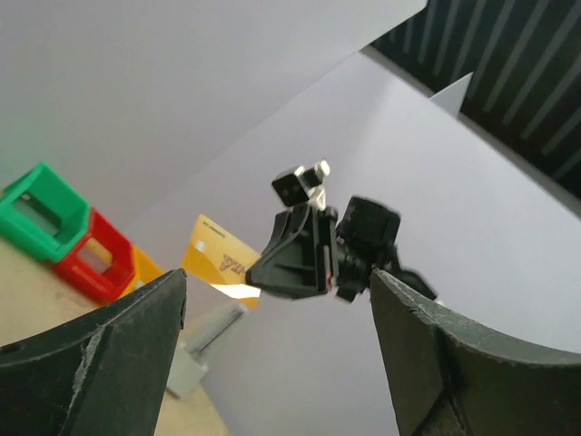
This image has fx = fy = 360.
Point column 471, row 344 is at a depth of 7.4 cm.
Measured from the camera, the closer of point column 534, row 173 and point column 171, row 86 is point column 171, row 86.
The image puts point column 121, row 226 at a depth of 96.4 cm.
Measured from the camera, point column 479, row 185 is 89.4 cm away.
The straight-line distance between point column 171, row 86 and point column 534, row 173 is 323.5 cm.
